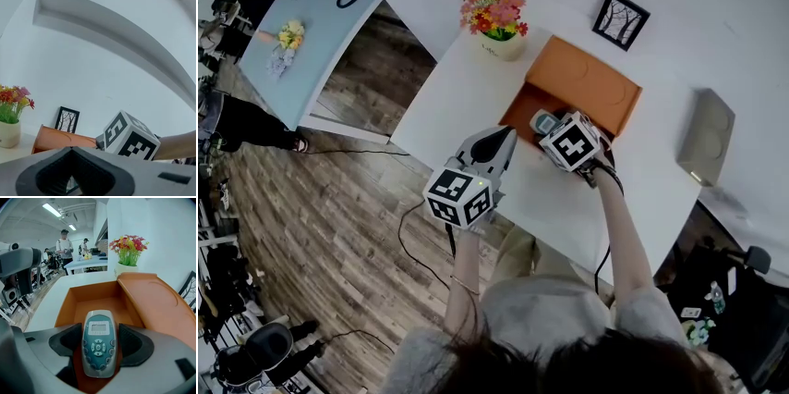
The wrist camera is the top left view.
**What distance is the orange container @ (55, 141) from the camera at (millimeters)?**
255mm

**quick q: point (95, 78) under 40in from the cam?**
Yes

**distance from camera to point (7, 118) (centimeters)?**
20.0cm

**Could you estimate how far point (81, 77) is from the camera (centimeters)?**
55.0cm

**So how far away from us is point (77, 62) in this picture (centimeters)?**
53.8cm

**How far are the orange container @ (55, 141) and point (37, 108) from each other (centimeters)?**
28.4cm

